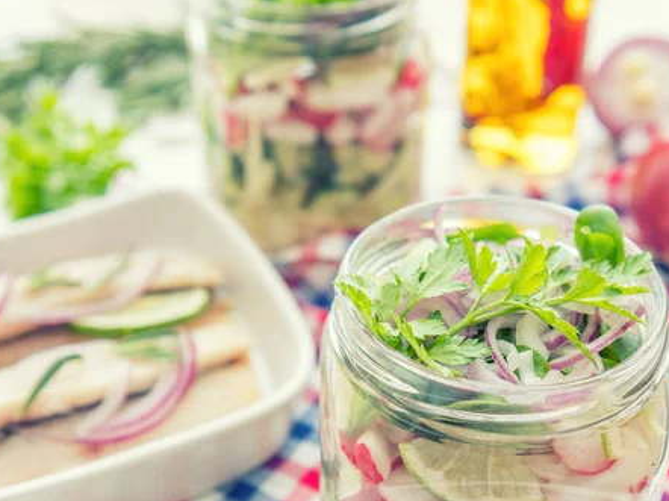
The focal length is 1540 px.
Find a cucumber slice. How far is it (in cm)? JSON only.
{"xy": [147, 314], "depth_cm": 49.9}
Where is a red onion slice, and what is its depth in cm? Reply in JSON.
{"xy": [108, 303], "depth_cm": 49.9}
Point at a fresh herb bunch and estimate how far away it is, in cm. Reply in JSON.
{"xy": [497, 289], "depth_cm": 37.4}
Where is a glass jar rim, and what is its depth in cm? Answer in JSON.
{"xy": [522, 392], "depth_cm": 35.8}
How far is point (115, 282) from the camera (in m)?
0.510
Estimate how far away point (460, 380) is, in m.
0.361
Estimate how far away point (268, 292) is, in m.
0.512
